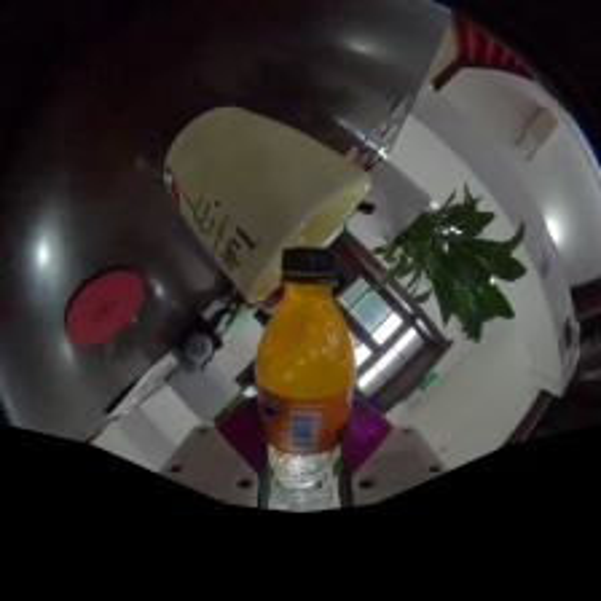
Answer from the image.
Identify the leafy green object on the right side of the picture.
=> It is a plant with long green leaves.
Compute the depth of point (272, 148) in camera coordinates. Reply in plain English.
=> The z-distance from the camera to point (272, 148) is 8.7 cm.
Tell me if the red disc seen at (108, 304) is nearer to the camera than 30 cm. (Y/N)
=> Y.
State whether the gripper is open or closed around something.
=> Closed around a bottle
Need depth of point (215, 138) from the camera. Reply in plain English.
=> In camera coordinates, point (215, 138) has a depth of 8.8 cm.
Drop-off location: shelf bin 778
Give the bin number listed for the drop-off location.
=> Bin 778
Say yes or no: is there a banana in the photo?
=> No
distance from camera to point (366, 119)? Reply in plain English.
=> The z-distance from the camera to point (366, 119) is 23.6 cm.
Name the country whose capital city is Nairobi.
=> Nairobi is the capital city of Kenya.
